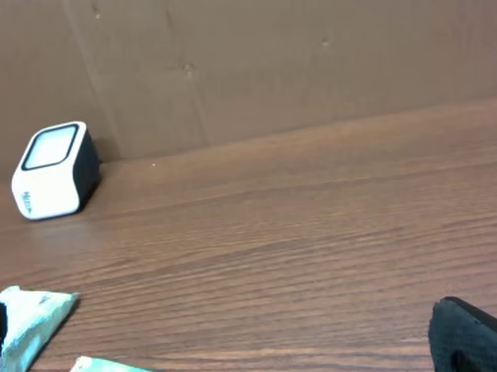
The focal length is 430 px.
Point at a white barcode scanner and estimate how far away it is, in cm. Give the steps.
Pixel: (57, 174)
Edges: (13, 182), (99, 160)
Size in pixels = √((99 - 13)² + (182 - 160)²) = 89 px
Real size ≈ 12.0 cm
Depth = focal length × real size / size in pixels = 430 × 12.0 / 89 = 58.0 cm
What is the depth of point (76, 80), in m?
0.649
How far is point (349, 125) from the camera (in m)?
0.594
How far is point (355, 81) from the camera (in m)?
0.582
